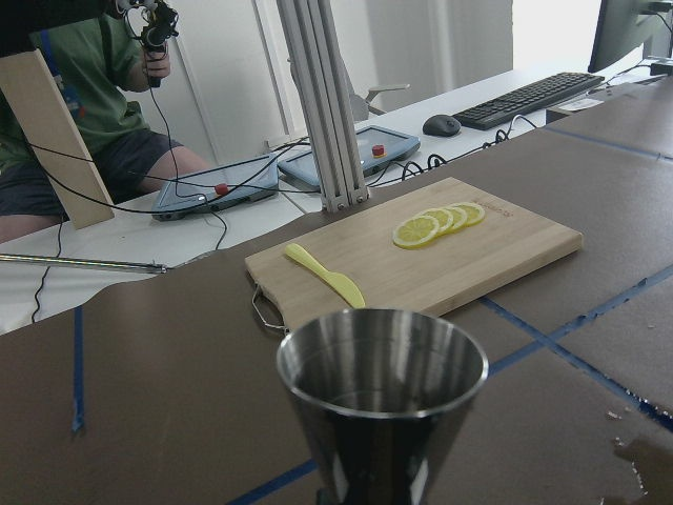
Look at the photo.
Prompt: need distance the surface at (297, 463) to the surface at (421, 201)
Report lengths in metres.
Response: 0.407

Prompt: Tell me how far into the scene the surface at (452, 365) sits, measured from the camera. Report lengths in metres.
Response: 0.185

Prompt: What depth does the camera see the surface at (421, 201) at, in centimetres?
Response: 67.3

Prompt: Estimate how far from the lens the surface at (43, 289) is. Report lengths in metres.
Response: 0.933

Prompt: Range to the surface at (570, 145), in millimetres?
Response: 778

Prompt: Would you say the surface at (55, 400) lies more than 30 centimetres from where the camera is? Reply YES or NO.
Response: YES

